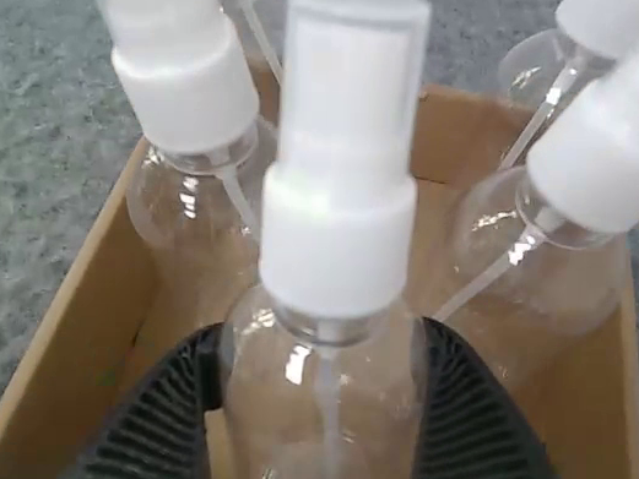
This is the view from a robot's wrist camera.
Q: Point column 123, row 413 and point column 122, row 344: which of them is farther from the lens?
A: point column 122, row 344
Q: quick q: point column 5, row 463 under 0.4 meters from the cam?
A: yes
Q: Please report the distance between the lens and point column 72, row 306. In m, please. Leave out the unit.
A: 0.189
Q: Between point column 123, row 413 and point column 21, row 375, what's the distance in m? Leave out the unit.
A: 0.089
